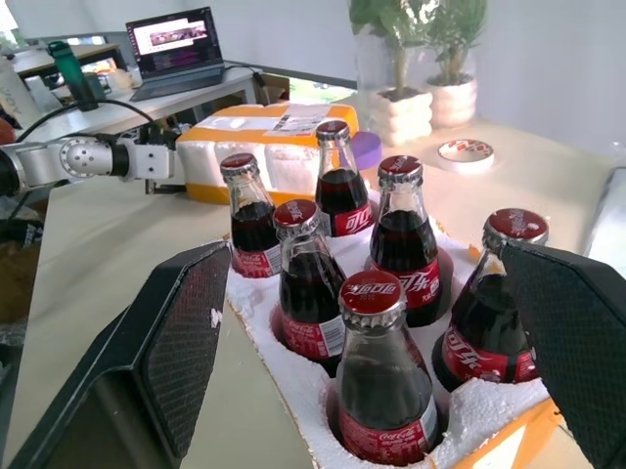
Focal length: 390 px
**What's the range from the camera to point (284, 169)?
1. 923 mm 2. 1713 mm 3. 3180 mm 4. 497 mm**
4.

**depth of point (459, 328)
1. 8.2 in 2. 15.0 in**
1.

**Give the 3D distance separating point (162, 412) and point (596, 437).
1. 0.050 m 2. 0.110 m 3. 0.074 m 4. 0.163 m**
3.

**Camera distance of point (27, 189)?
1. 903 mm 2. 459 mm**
2.

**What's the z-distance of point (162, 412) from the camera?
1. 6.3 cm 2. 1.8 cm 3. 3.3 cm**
1.

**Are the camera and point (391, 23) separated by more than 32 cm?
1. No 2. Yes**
2.

